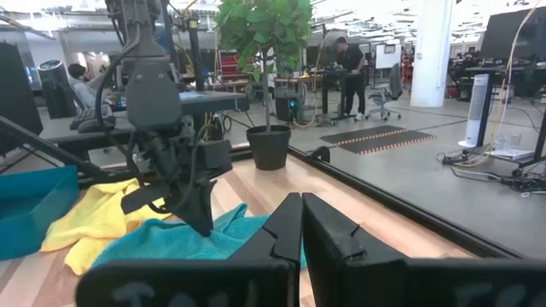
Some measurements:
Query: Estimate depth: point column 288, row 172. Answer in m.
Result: 0.701 m
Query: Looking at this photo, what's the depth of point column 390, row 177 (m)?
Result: 2.726 m
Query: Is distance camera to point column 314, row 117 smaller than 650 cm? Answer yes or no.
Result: yes
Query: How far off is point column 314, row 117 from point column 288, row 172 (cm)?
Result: 444.9 cm
